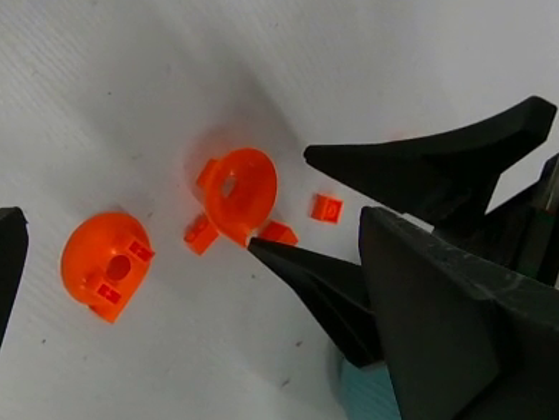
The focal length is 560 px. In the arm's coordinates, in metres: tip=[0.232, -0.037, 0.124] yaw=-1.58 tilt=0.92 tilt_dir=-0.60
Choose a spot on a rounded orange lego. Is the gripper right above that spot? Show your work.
Rounded orange lego: at (106, 258)
Spot straight below the gripper: (36, 158)
Offset right in the picture ≈ 0.027 m
Offset up in the picture ≈ -0.049 m
Picture right, in the arm's axes = (cos(yaw), sin(yaw)) = (cos(-1.58), sin(-1.58)) = (-0.009, -1.000)
Picture up, in the arm's axes = (-sin(yaw), cos(yaw)) = (1.000, -0.009)
Move = offset right * picture right + offset up * picture up = 0.027 * (-0.009, -1.000) + (-0.049) * (1.000, -0.009) = (-0.049, -0.027) m
Target = tip + move = (0.232, -0.037) + (-0.049, -0.027) = (0.183, -0.064) m
Length of the move = sqrt((-0.049)^2 + (-0.027)^2) = 0.056 m
Lined up (within 0.02 m)? 0.056 >= 0.02, so no
